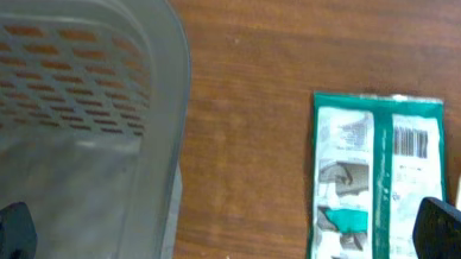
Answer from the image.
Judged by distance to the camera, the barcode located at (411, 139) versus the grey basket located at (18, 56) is farther.
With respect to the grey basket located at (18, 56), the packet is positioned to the right in the frame.
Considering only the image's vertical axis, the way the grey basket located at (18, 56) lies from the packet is up.
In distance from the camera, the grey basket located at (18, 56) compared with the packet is closer.
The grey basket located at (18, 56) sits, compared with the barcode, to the left in the photo.
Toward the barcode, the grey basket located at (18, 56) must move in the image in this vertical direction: down.
